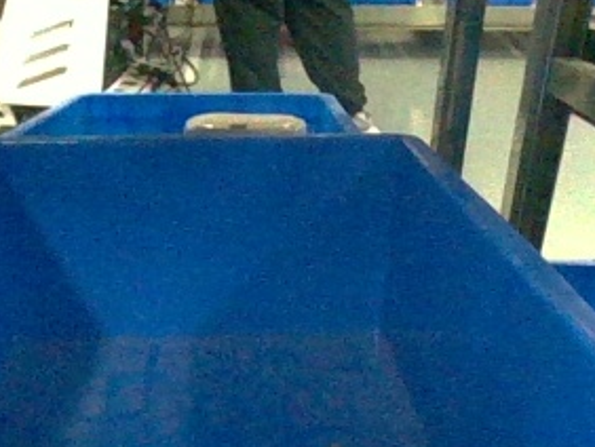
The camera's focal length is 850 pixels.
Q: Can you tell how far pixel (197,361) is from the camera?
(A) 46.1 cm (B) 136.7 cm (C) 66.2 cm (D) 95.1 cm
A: C
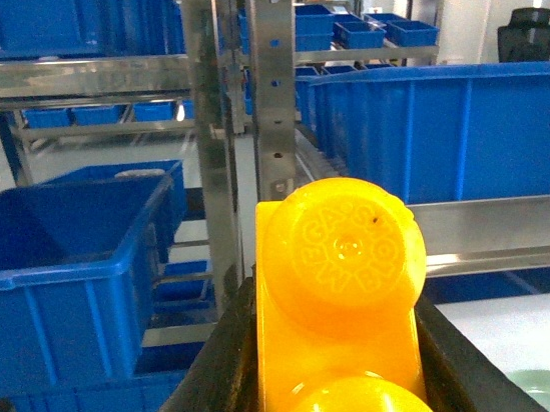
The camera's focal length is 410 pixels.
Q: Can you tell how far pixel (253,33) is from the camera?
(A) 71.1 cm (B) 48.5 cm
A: B
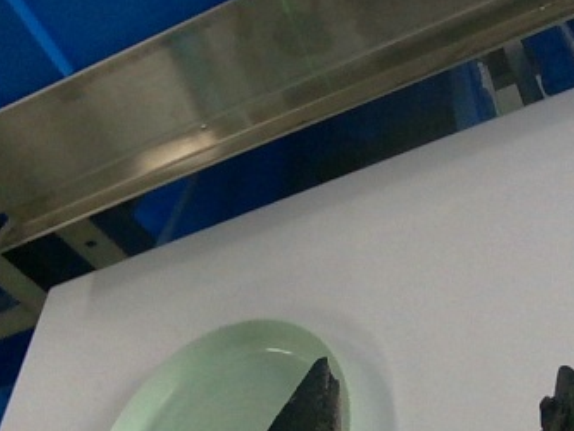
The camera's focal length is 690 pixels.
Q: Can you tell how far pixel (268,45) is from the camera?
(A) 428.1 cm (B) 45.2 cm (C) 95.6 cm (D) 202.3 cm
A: B
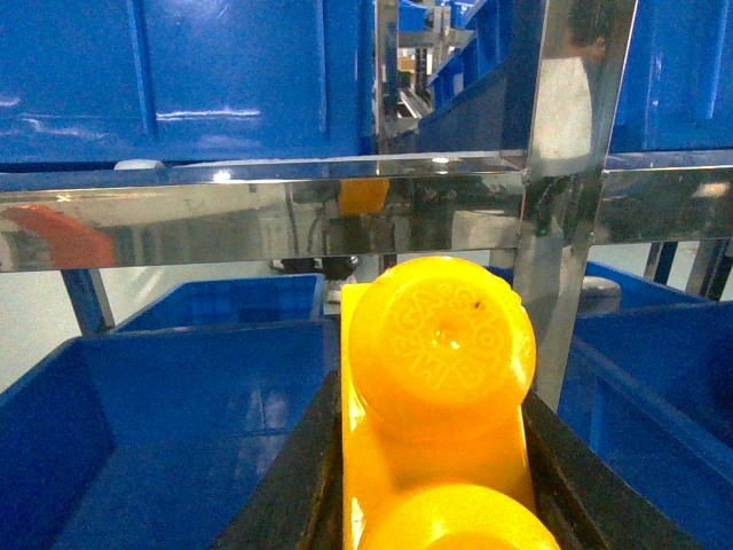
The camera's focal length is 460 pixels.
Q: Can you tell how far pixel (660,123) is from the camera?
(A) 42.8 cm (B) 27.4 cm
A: B
